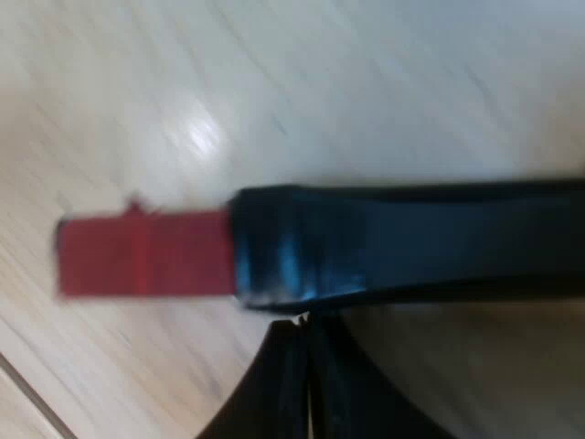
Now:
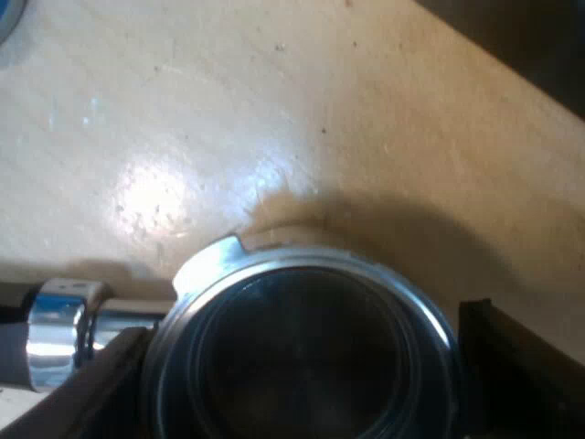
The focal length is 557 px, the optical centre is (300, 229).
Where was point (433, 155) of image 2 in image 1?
out of view
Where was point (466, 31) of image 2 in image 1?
out of view
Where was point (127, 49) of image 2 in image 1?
out of view
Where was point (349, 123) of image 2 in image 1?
out of view
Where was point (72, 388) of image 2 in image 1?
on the gripper
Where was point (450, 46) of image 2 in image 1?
out of view
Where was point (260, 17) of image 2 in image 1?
out of view
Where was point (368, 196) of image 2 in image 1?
out of view
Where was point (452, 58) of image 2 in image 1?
out of view
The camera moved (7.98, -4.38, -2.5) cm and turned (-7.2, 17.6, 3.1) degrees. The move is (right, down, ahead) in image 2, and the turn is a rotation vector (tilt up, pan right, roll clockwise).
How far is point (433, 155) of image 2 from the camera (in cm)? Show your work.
In image 1: out of view, so can't triangulate
Depth by eye ≈ 12.7 cm
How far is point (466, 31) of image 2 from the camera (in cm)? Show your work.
In image 1: out of view, so can't triangulate
Depth by eye ≈ 12.1 cm
